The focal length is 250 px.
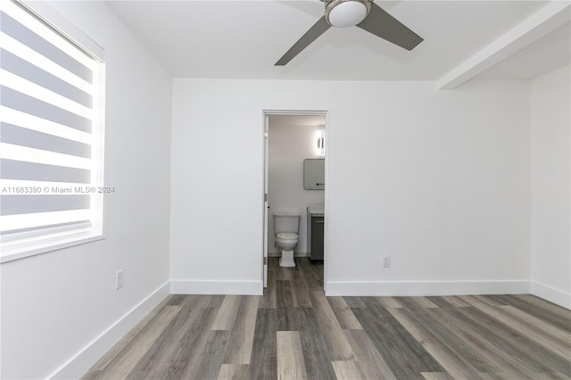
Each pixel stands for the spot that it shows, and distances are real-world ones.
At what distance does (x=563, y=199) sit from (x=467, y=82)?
1.47m

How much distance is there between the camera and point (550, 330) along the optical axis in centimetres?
195

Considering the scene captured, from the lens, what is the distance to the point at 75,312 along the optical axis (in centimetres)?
139

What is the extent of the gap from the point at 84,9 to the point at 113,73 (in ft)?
1.18

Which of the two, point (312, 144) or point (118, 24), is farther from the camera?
point (312, 144)

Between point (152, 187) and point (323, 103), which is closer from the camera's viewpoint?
point (152, 187)

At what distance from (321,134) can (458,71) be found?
227cm

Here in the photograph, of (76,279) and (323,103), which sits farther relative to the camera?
(323,103)

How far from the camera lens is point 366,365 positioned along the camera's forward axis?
1533 mm

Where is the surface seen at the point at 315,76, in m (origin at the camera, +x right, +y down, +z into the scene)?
(0.31, -1.17, 2.58)

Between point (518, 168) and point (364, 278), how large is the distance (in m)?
2.05

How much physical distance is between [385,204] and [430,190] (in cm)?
50

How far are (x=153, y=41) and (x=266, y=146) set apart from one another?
4.44 feet

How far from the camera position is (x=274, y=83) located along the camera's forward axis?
2676 mm

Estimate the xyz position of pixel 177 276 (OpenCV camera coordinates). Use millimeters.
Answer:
(-1142, 916, 2639)

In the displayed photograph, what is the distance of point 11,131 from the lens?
108 centimetres

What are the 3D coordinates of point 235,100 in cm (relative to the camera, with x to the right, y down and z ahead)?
(-54, -95, 267)

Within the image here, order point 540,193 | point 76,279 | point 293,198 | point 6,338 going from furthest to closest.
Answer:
point 293,198 > point 540,193 > point 76,279 > point 6,338

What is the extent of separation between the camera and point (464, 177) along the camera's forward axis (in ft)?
8.82

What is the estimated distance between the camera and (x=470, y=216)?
2688 millimetres

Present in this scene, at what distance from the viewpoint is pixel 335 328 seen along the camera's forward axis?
1.96 m

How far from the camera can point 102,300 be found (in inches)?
63.1

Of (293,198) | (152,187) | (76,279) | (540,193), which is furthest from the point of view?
(293,198)
